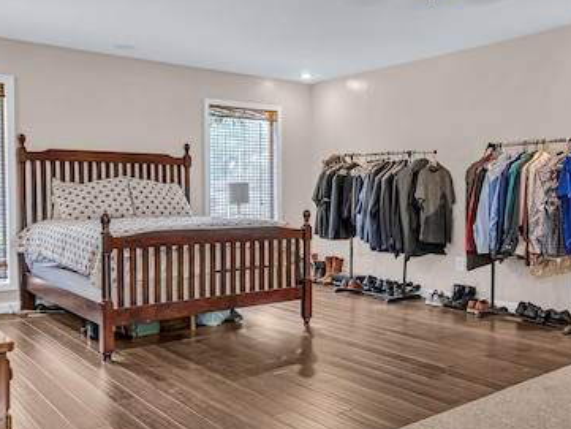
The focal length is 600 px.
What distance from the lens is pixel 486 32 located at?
500 cm

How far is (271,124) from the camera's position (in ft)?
24.5

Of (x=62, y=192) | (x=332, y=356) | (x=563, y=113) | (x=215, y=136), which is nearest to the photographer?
(x=332, y=356)

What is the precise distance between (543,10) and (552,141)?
1.13 metres

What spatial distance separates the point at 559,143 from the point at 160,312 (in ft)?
11.5

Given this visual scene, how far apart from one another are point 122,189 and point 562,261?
13.5 ft

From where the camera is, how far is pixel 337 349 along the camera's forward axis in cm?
419

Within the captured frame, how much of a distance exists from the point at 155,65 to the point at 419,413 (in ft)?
16.2

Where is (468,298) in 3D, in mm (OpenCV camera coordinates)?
(1734, 793, 5481)

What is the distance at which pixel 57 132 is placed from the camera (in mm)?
6048

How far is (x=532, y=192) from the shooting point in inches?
180

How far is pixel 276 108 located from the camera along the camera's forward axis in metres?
7.45

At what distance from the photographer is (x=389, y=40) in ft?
17.6

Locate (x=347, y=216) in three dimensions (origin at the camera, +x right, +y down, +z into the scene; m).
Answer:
(0.67, 0.02, 6.37)

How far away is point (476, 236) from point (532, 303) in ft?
2.59

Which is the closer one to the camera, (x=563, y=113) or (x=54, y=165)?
(x=563, y=113)

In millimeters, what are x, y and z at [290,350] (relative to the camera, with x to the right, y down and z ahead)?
(41, 947, 4188)

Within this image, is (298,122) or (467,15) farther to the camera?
(298,122)

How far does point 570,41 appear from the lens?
4.75 metres

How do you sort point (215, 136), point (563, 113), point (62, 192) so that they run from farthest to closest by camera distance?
1. point (215, 136)
2. point (62, 192)
3. point (563, 113)

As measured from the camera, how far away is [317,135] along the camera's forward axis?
301 inches

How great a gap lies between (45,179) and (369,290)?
3.35 metres

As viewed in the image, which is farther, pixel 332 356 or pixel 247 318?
pixel 247 318
